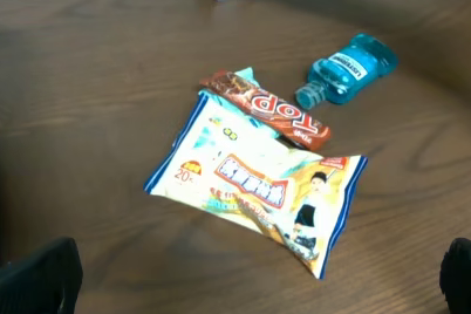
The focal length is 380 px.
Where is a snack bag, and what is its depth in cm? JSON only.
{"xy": [270, 186], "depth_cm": 42.1}
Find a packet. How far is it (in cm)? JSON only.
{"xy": [253, 100], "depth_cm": 48.6}
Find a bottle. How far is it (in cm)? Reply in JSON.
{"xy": [345, 72], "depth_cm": 53.1}
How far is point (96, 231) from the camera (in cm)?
41.0
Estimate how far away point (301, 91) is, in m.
0.520
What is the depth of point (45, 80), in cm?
54.1
